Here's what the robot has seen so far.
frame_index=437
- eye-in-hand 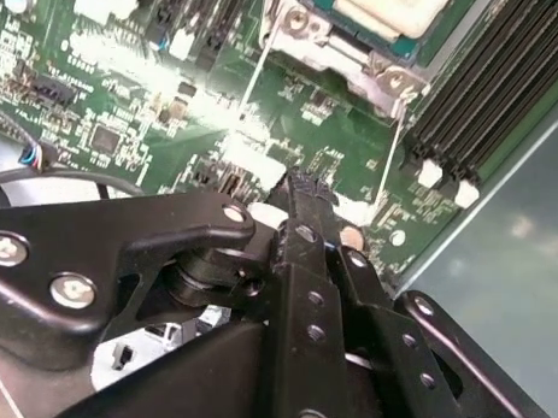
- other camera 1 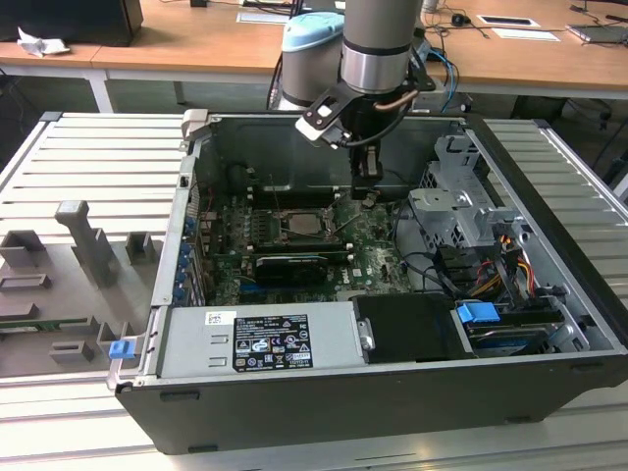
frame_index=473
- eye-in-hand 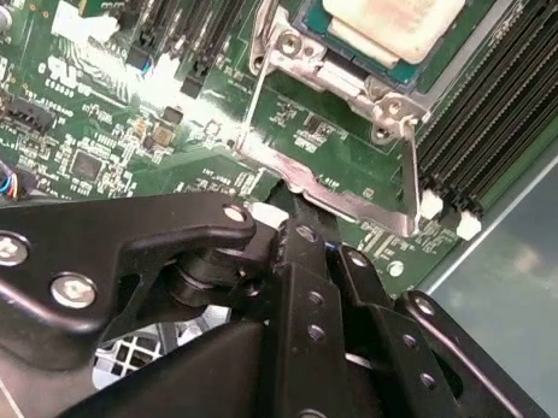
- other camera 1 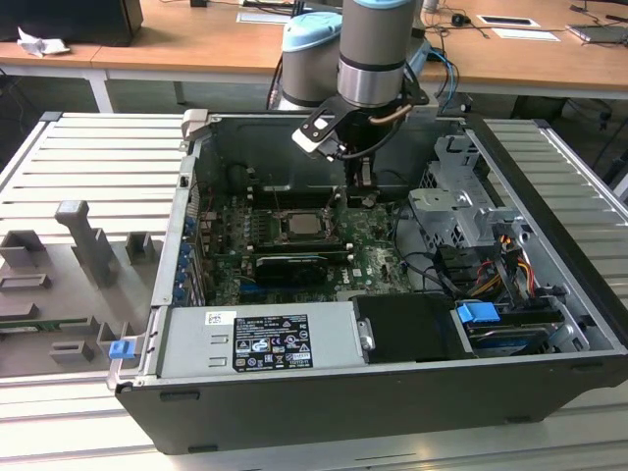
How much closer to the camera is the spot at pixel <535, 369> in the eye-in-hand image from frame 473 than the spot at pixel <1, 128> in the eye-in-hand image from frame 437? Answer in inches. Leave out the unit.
2.1
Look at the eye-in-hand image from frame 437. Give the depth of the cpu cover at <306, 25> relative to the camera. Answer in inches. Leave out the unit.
7.3
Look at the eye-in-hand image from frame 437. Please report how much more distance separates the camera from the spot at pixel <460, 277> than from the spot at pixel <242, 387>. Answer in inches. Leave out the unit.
5.7
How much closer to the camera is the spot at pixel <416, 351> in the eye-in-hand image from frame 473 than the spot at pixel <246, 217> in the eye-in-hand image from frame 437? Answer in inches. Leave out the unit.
1.1
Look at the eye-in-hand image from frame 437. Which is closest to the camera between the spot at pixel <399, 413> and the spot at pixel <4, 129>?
spot at pixel <399, 413>
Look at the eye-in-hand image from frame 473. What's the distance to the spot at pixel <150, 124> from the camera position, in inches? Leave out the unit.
7.6
